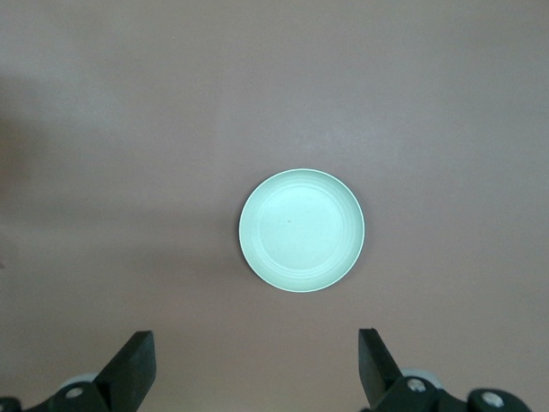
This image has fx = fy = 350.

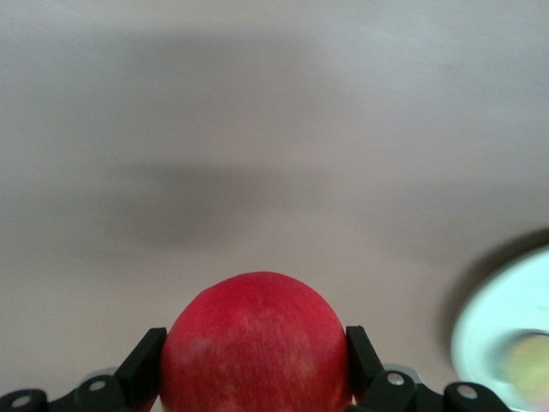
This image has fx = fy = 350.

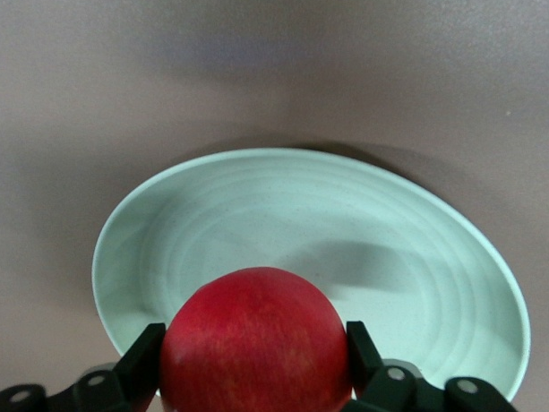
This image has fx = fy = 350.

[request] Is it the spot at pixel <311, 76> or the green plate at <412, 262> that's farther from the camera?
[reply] The green plate at <412, 262>, I'd say.
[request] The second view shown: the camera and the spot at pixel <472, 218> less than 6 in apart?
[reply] no
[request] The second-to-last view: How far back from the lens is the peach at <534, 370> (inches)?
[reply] It's about 12.6 in away.
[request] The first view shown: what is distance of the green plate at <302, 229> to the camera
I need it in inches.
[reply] Maybe 25.0 in.
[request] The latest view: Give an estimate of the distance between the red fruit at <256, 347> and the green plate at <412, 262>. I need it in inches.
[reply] Straight line: 3.4 in.
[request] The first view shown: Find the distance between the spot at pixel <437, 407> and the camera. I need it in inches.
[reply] I'd say 3.8 in.
